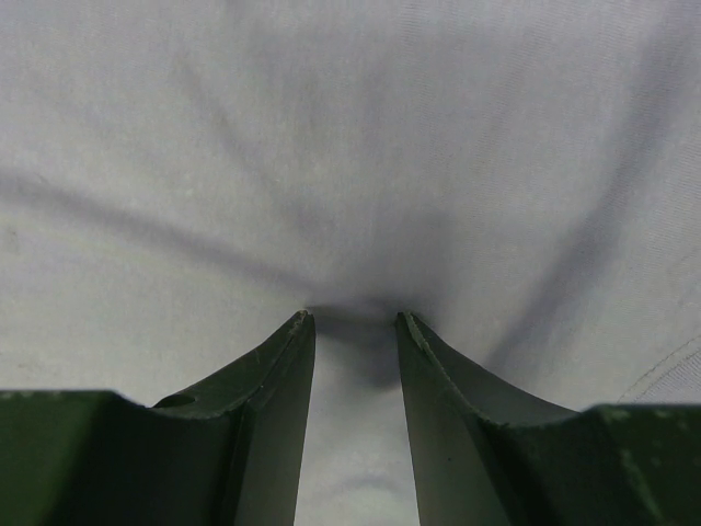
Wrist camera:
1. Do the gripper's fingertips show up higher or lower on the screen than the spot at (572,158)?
lower
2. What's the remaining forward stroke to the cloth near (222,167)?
~3.0 cm
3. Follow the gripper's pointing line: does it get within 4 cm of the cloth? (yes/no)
no
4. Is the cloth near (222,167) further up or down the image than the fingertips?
up
